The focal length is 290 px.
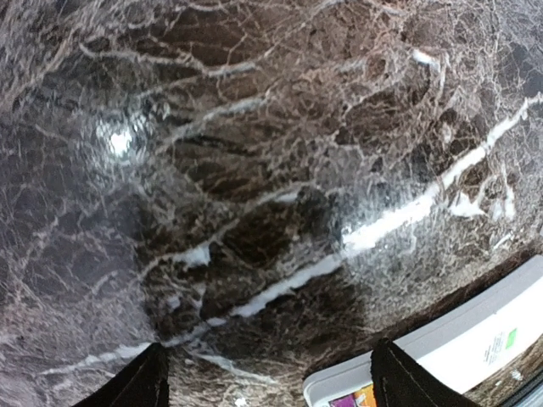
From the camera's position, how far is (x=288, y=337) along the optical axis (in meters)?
0.10

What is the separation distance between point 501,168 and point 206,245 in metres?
0.11

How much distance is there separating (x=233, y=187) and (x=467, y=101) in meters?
0.09

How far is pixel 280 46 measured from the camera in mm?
71

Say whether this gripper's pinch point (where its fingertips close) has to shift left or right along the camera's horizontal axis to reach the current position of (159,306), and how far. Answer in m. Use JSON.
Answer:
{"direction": "left", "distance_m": 0.037}

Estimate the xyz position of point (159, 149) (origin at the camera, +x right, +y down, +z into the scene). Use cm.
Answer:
(-2.9, -1.5, 7.5)

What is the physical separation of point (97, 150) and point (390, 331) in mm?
123

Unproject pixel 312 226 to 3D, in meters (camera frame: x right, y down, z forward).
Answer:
(0.014, 0.007, 0.086)

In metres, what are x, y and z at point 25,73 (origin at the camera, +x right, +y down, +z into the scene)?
(-0.075, -0.041, 0.063)

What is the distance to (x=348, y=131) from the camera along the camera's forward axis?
3.12 inches

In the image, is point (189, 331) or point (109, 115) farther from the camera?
point (189, 331)

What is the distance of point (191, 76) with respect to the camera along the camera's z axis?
0.233 ft

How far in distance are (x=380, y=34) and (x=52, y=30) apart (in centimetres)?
10.0

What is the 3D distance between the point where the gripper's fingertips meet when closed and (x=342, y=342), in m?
0.03

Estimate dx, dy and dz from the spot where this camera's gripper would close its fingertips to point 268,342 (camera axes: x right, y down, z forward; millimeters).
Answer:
(-1, -4, 4)

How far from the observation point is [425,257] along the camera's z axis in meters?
0.09

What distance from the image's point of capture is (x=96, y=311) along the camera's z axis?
3.44 inches

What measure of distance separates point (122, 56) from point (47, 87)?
2.7cm

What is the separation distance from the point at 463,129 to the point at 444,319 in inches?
2.99

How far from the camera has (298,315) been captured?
0.310ft

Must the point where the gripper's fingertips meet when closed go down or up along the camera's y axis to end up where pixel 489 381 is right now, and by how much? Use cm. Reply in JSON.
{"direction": "down", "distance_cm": 6.7}

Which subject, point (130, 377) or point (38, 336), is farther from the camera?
point (38, 336)

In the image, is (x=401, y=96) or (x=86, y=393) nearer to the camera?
(x=401, y=96)

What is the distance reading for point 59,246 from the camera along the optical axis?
0.08 meters

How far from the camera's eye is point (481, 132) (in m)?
0.08
